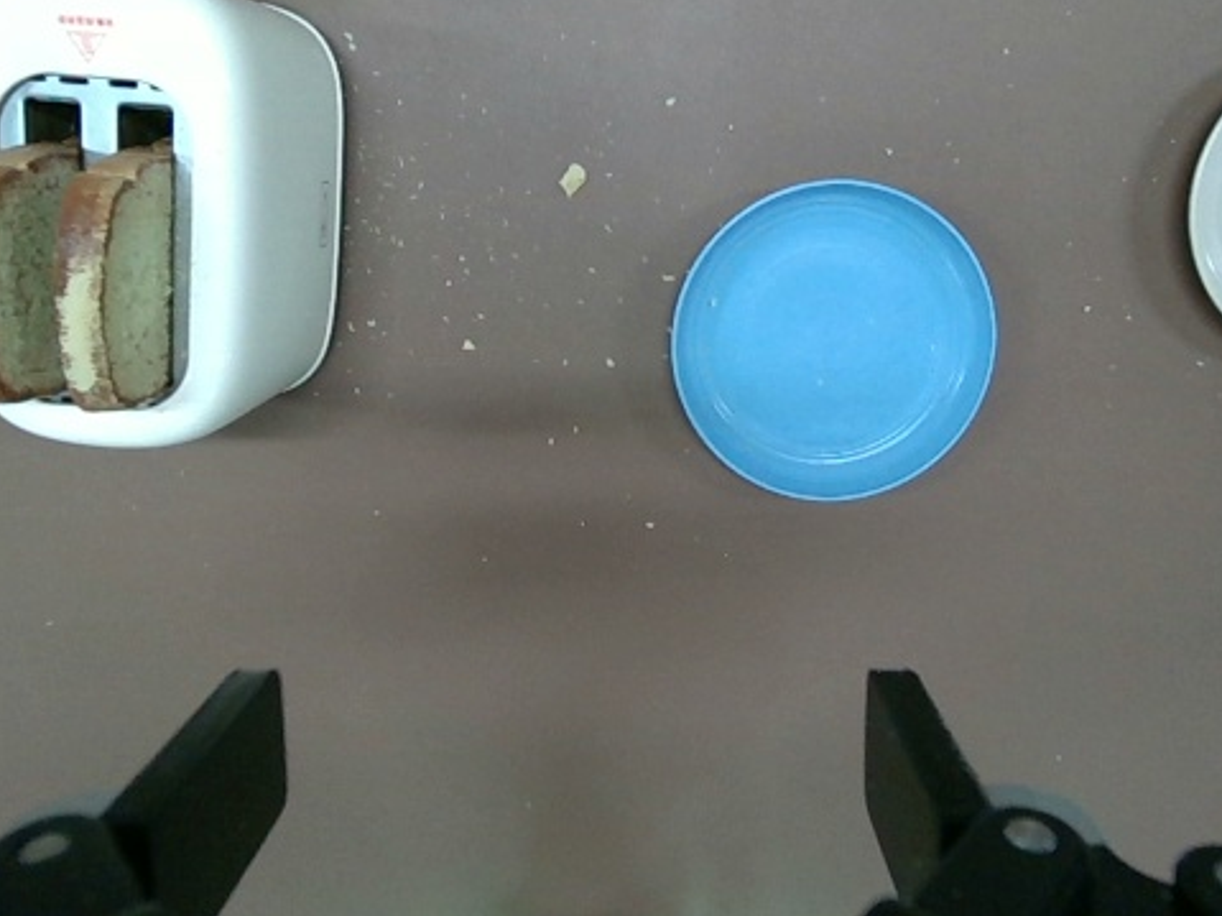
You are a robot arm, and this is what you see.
the blue plate at (832, 325) range from camera	24.3 in
distance from camera to the toaster at (113, 52)	16.9 in
the blue plate at (832, 325) physical width	7.8 in
